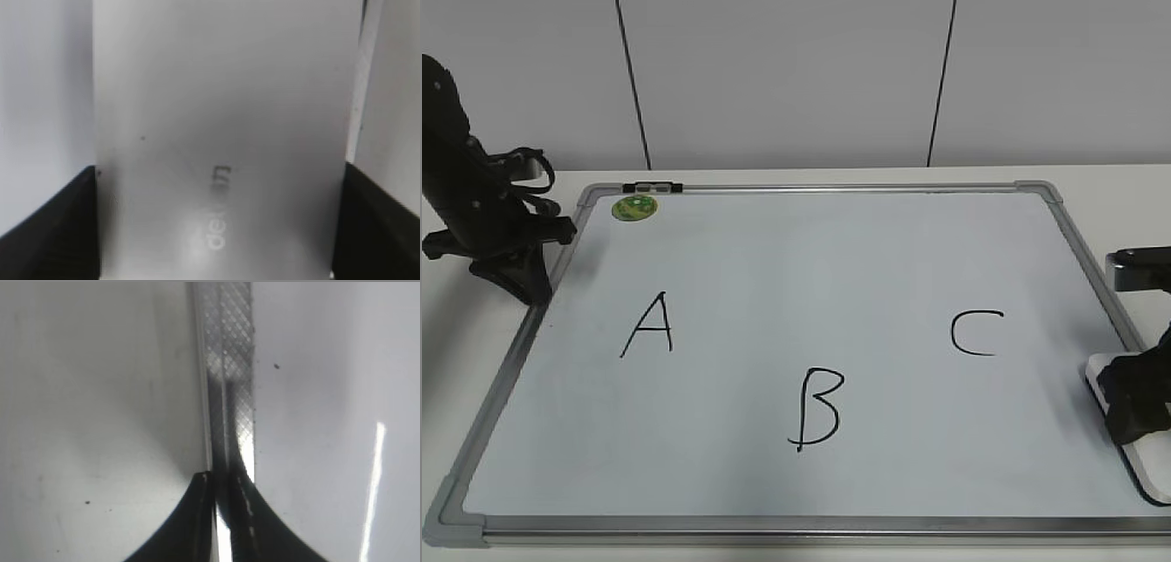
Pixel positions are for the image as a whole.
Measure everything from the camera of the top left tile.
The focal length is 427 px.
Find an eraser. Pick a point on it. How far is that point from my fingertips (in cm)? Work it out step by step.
Where the fingertips would meet: at (216, 192), depth ≈ 12.1 cm
Eraser: at (223, 84), depth ≈ 9.7 cm
Ahead = object depth - fingertip depth = 9.7 - 12.1 = -2.4 cm
Right of the fingertips ≈ 0.2 cm
Down from the fingertips ≈ -2.9 cm
Total distance = √(ahead² + right² + down²) = √((-2.4)² + 0.2² + (-2.9)²) = 3.8 cm
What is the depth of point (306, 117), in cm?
9.9
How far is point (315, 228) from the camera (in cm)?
10.5
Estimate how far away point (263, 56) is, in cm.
9.6
